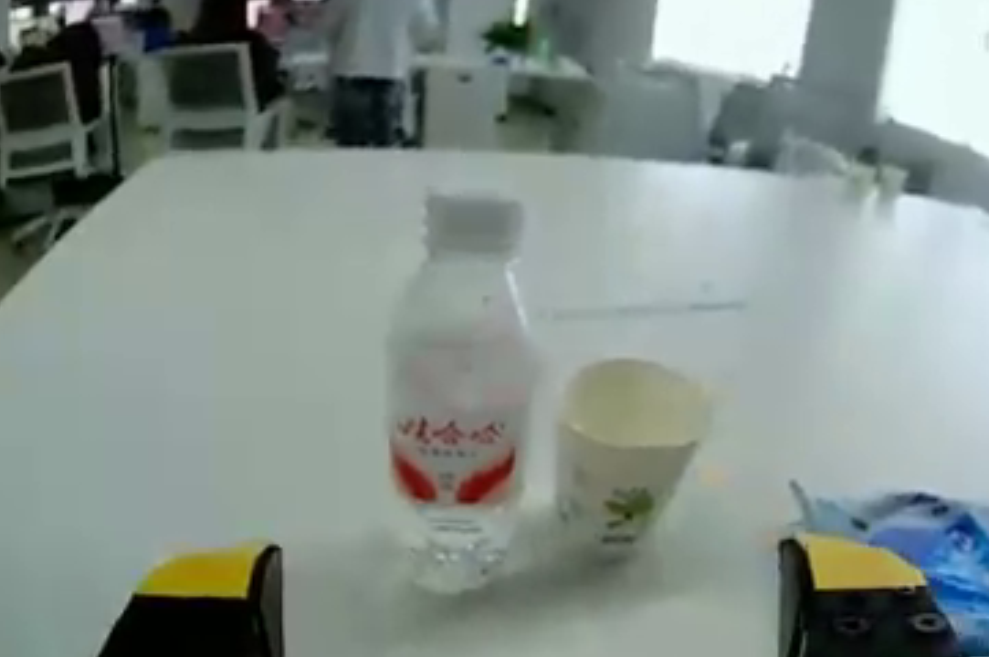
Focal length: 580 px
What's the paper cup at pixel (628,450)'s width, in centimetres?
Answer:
6.2
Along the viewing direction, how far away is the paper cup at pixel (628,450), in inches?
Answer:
8.8
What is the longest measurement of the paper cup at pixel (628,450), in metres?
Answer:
0.088
